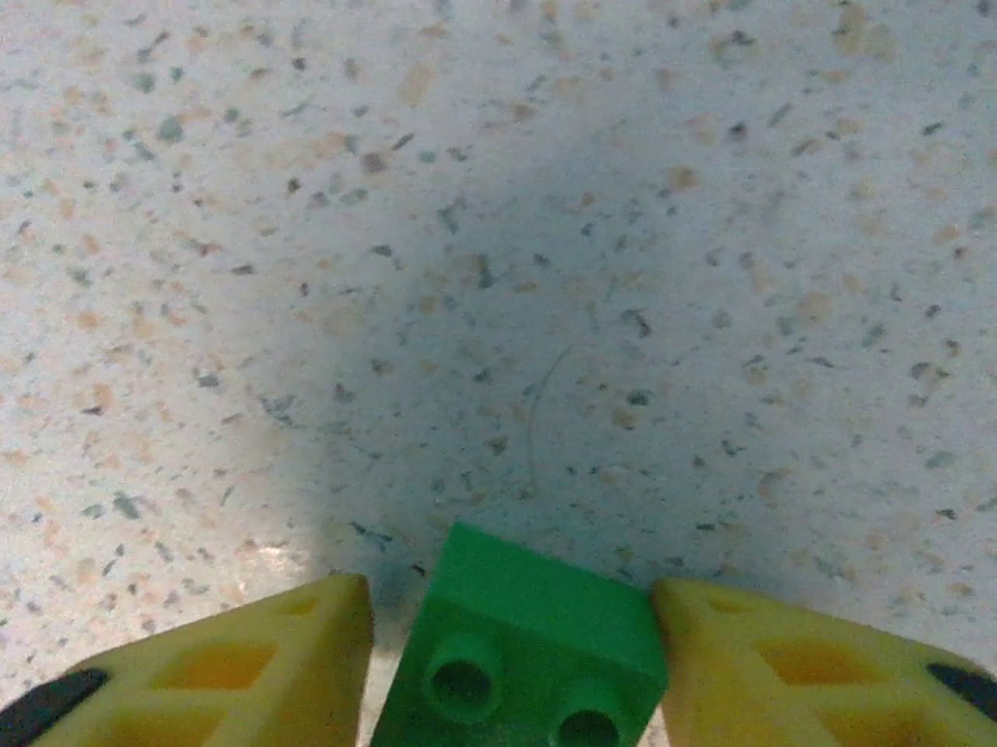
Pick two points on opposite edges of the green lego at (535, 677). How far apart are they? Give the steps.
Actual size ≈ 3.1 cm
Edges: (412, 633), (649, 718)
Size in pixels = √((649 - 412)² + (718 - 633)²) = 252 px
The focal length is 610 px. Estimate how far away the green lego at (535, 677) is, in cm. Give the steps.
Depth = focal length × actual size / size in pixels = 610 × 3.1 / 252 = 7.5 cm
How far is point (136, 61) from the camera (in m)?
0.082
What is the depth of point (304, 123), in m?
0.082
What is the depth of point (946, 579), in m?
0.087
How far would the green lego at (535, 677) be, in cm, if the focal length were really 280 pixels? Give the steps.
Depth = focal length × actual size / size in pixels = 280 × 3.1 / 252 = 3.4 cm
